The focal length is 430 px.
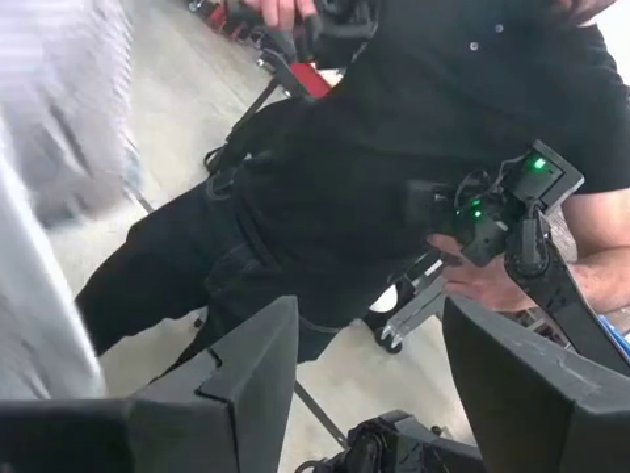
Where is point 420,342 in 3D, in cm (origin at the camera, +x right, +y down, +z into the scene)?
(85.4, 85.2, 337.4)

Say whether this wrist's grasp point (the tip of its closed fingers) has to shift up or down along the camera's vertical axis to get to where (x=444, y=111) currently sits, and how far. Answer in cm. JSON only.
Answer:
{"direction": "up", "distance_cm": 20.1}

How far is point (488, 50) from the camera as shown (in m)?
0.586

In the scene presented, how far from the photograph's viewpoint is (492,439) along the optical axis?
79 millimetres

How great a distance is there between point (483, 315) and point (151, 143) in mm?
2790

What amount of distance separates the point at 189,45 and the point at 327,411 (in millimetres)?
3619

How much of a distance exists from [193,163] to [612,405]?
9.514ft

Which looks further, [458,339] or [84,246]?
[84,246]

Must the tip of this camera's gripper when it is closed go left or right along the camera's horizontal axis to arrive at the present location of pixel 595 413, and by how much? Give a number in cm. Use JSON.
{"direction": "right", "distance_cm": 2.0}

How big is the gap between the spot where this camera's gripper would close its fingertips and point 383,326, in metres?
2.976

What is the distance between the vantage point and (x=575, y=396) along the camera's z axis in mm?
57

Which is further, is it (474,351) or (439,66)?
(439,66)

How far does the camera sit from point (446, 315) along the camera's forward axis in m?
0.104

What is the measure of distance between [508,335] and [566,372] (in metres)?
0.015

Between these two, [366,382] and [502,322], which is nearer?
[502,322]

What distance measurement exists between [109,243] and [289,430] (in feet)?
3.842

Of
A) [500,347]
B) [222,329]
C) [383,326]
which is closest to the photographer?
[500,347]

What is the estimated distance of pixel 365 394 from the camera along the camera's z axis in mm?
2488

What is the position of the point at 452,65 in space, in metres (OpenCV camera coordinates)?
(0.194, -0.242, 0.590)

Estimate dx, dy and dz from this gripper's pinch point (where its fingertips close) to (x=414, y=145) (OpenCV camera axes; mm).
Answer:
(130, -154, 510)

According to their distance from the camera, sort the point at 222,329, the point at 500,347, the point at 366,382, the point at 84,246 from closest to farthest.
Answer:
the point at 500,347
the point at 222,329
the point at 84,246
the point at 366,382

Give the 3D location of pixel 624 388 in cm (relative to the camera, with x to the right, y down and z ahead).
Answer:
(4.5, 2.2, 5.9)

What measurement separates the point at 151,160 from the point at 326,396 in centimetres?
165.1

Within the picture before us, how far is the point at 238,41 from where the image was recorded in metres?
5.106

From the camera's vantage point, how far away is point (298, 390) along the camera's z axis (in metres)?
2.160

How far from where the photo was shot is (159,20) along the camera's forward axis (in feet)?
13.404

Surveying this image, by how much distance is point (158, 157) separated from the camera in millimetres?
2579
